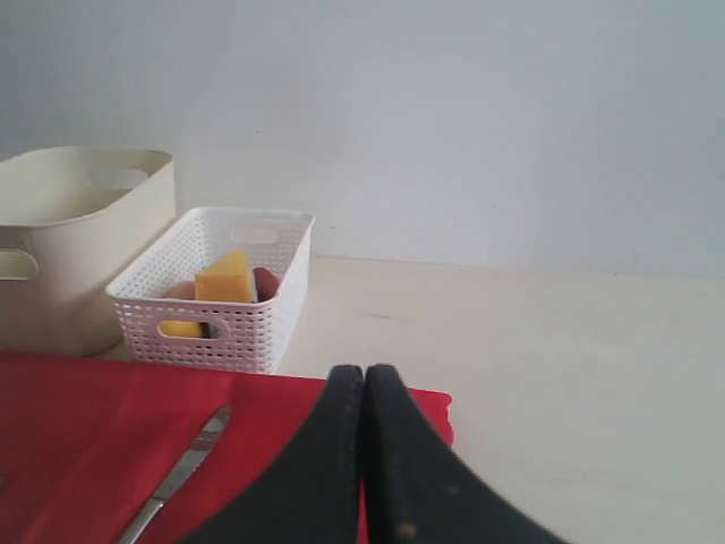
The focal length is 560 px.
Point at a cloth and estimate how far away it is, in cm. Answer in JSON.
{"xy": [94, 430], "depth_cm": 43.7}
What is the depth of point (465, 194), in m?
0.680
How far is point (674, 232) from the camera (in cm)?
66.9
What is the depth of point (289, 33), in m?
0.618
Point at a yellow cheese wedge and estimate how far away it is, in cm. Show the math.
Position in the image: (228, 280)
Edge pixels: (196, 275), (253, 275)
Size in the image = 253 − 196 = 57 px
Physical size ≈ 5.0 cm
Depth = focal length × physical size ÷ size in the image = 560 × 5.0 ÷ 57 = 49.1 cm
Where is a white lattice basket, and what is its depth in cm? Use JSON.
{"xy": [253, 331], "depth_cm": 46.9}
